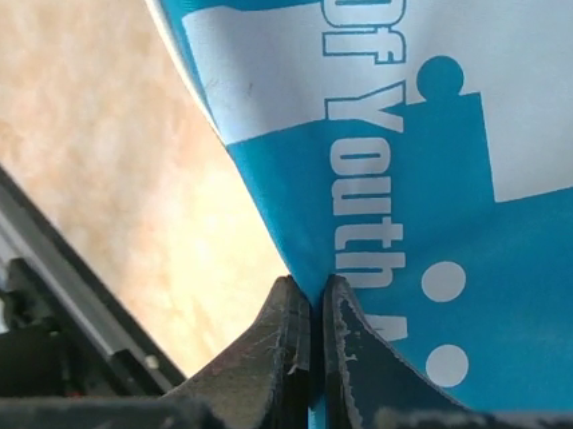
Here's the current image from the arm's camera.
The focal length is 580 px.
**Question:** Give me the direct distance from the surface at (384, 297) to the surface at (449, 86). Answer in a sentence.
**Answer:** The distance is about 56 millimetres.

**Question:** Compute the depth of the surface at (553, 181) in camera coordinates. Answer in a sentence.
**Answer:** I'd estimate 148 millimetres.

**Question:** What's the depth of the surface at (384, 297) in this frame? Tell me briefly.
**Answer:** 148 millimetres or so.

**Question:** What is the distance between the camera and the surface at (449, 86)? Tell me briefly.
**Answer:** 139 millimetres.

